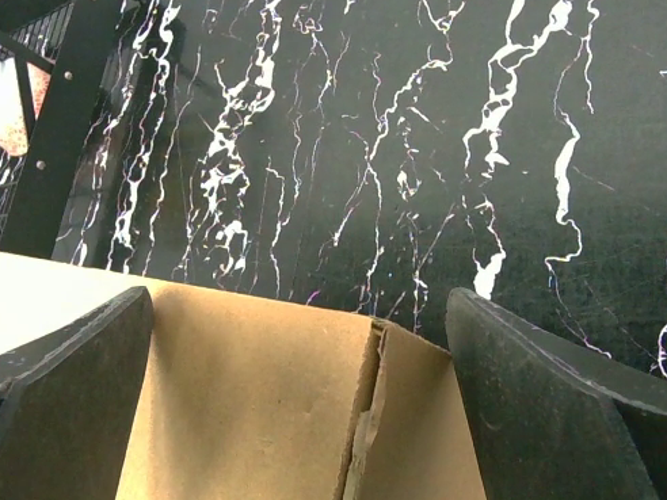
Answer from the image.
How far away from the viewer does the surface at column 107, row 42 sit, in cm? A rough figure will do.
Depth: 53 cm.
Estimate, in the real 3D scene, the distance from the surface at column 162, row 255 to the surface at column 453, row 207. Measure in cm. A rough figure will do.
24 cm or so.
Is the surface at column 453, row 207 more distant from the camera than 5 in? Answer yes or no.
Yes.
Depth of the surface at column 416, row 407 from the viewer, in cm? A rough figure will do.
Estimated at 13 cm.
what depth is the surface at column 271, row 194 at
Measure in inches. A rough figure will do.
Roughly 15 in from the viewpoint.
